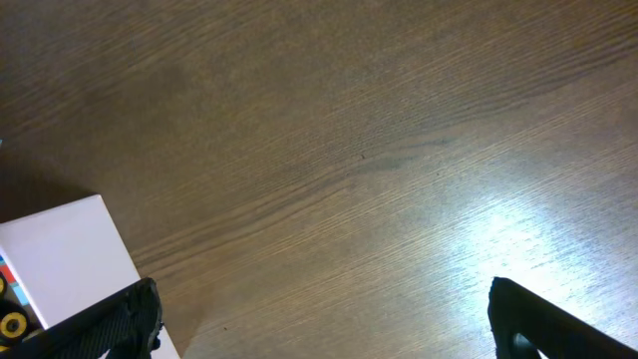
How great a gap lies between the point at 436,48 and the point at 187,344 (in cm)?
36.7

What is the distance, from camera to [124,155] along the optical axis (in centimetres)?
29.4

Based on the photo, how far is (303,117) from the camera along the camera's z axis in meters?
0.290

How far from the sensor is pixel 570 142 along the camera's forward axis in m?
0.294

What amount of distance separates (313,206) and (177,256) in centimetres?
13.8

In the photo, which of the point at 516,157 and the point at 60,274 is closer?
the point at 60,274

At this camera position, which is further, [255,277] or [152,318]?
[255,277]

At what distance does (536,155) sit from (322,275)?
0.750 feet

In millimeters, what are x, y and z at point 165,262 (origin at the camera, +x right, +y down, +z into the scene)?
(-144, 81, 309)

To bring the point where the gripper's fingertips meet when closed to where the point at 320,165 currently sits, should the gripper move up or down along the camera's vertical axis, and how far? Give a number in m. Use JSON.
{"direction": "up", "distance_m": 0.047}

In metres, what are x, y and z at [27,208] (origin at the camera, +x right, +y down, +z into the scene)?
(-0.271, 0.029, 0.301)

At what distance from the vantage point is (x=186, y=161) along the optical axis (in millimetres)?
295

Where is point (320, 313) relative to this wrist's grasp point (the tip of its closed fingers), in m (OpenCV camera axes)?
(0.004, 0.098, 0.222)

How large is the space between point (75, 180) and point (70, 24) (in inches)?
5.42

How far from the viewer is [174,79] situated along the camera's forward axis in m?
0.285

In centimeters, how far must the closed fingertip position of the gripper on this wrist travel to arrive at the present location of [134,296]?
4.8

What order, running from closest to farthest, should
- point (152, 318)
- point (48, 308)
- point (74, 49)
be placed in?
point (152, 318) < point (48, 308) < point (74, 49)

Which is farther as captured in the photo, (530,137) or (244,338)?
(244,338)

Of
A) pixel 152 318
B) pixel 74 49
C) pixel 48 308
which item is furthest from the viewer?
pixel 74 49

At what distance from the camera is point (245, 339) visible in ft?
1.052

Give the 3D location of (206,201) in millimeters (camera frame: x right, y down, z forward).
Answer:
(-101, 22, 300)

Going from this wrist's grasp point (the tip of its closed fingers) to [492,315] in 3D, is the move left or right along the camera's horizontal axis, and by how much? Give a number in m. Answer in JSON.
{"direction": "right", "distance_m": 0.051}

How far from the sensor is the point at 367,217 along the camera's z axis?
30.3cm

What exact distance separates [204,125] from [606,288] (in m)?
0.416

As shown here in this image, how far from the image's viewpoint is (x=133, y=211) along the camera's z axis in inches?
11.87

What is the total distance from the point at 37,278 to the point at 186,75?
187 mm

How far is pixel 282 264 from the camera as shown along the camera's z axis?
30.9 centimetres
